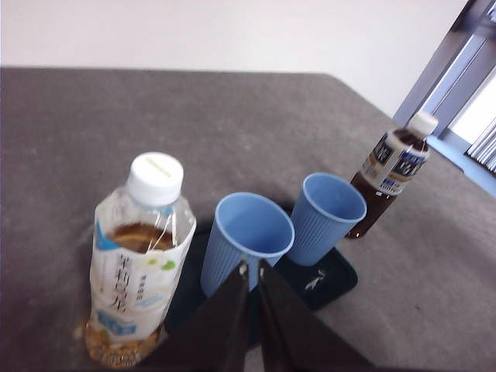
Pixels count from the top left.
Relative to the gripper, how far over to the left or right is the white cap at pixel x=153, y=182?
Around 5.8 cm to the left.

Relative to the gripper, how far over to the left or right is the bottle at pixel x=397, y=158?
Around 18.2 cm to the right.

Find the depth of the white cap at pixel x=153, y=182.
Looks like 20.2 cm.

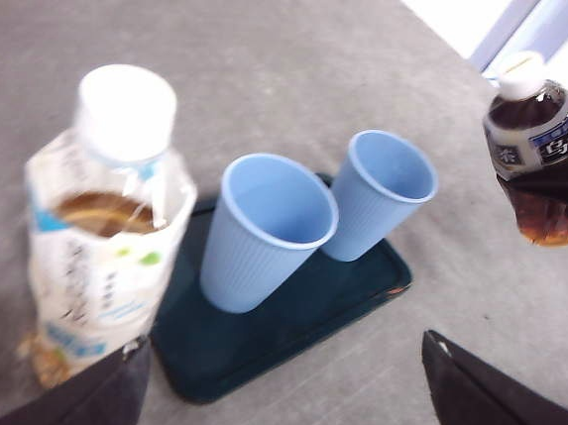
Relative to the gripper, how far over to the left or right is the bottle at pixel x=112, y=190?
Around 6.6 cm to the left.

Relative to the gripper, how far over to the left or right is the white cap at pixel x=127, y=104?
Around 5.5 cm to the left.

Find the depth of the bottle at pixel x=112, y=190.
Looks like 16.7 cm.

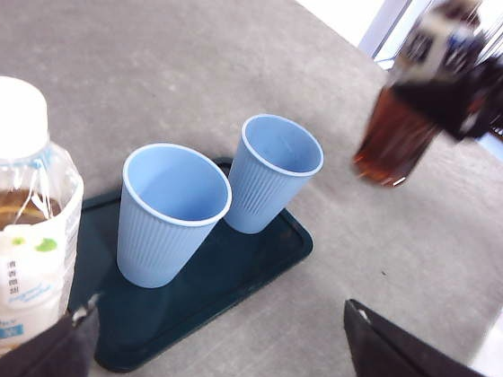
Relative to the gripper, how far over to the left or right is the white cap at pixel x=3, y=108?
Around 8.3 cm to the left.

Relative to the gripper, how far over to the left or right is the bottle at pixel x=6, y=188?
Around 8.9 cm to the left.

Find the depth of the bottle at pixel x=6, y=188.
Looks like 16.8 cm.

